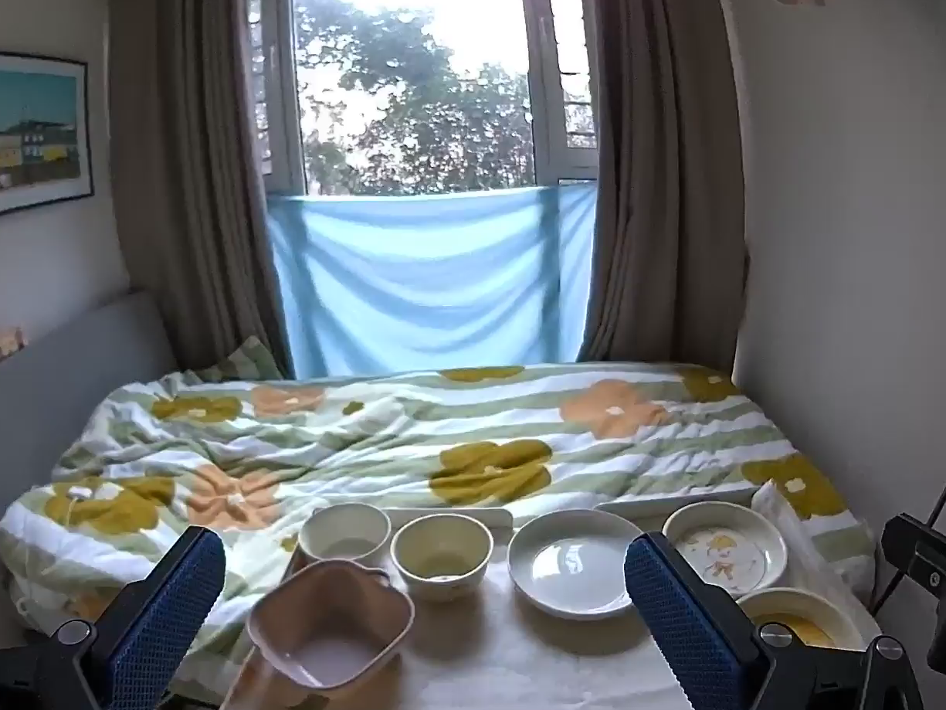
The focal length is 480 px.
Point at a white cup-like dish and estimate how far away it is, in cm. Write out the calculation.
Location: (442, 553)
Edge pixels: (391, 557), (489, 557)
Span in pixels = 489 - 391 = 98 px
Physical span ≈ 12.1 cm
Depth = focal length * physical span / span in pixels = 480 * 12.1 / 98 = 59.3 cm
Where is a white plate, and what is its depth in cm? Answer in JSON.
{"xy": [566, 560], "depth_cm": 57.9}
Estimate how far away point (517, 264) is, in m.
1.729
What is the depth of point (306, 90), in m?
1.586
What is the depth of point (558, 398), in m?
1.394
